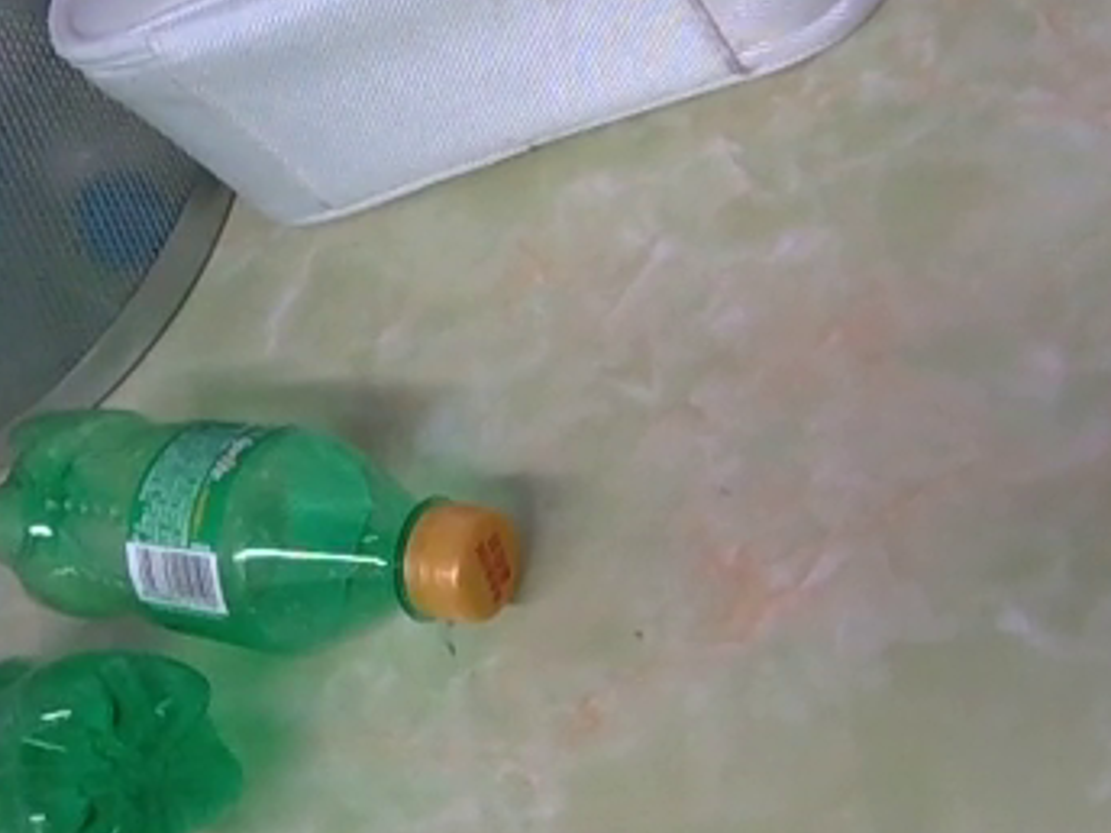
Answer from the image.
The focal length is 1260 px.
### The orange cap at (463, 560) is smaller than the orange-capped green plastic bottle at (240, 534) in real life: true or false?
true

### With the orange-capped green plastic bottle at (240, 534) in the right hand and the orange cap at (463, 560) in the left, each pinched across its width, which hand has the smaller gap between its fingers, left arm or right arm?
left arm

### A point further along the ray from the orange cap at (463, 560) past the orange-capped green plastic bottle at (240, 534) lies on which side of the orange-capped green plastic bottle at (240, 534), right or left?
left

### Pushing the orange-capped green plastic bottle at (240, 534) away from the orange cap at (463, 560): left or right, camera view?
left

